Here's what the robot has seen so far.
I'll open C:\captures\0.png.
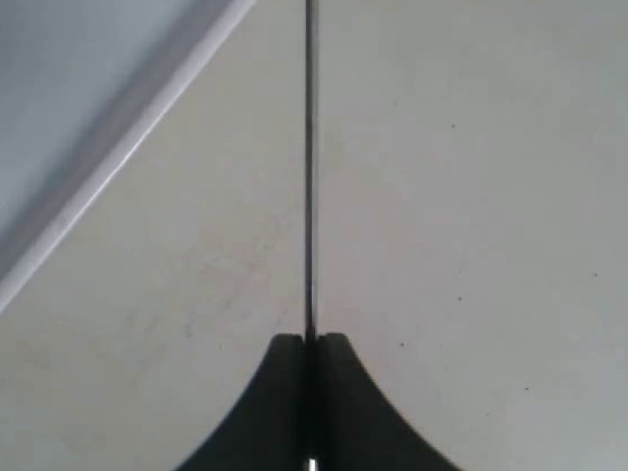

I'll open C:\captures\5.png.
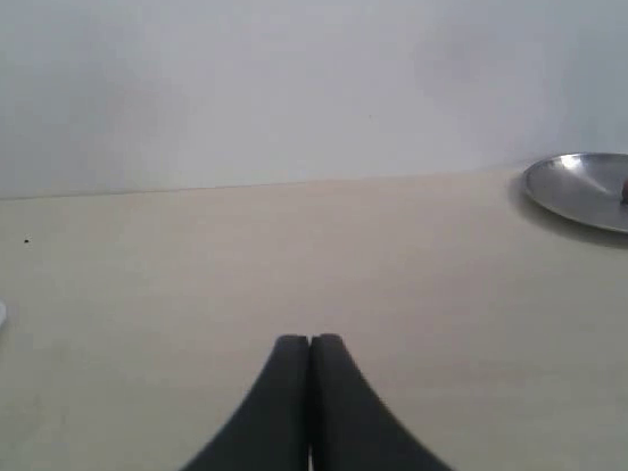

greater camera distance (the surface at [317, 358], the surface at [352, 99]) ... surface at [352, 99]
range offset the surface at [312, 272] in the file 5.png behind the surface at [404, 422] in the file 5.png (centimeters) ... 15.1
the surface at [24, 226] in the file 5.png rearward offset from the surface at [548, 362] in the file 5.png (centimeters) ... 20.0
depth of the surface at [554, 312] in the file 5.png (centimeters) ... 44.7
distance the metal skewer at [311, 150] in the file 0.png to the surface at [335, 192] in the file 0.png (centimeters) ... 1.8
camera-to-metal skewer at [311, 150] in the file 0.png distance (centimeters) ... 21.0
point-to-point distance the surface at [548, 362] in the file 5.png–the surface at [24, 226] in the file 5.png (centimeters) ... 52.4
